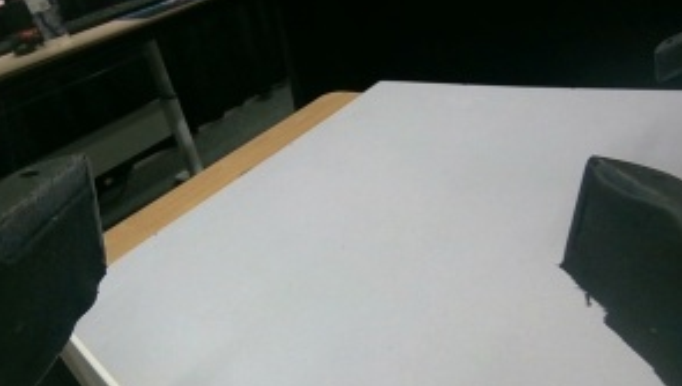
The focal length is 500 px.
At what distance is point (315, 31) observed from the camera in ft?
5.138

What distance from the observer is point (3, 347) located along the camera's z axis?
63mm

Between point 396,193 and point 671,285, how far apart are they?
388mm

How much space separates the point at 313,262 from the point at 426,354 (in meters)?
0.127

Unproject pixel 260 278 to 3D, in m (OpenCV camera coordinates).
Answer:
(-0.064, 0.067, 0.389)

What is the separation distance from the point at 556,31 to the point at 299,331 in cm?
108.8

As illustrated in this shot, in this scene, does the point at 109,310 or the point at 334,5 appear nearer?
the point at 109,310

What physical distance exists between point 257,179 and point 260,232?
0.343 ft

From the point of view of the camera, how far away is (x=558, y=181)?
43.5 centimetres

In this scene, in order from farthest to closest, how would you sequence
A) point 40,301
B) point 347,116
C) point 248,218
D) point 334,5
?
point 334,5 → point 347,116 → point 248,218 → point 40,301

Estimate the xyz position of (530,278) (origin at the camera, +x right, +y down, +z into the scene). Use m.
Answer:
(0.124, 0.057, 0.342)

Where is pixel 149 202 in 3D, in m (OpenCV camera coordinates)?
(-0.790, 0.038, 2.005)

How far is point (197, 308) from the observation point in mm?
371

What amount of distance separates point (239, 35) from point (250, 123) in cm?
47.1

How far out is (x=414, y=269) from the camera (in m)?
0.370

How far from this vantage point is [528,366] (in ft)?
0.932

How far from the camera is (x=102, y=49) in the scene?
111.3cm

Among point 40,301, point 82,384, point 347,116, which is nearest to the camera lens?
point 40,301

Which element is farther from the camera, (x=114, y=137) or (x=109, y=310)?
(x=114, y=137)

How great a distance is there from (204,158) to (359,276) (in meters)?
1.994

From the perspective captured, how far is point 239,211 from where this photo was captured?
48.4cm

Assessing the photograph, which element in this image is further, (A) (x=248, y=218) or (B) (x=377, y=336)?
(A) (x=248, y=218)

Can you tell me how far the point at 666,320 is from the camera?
0.253 ft
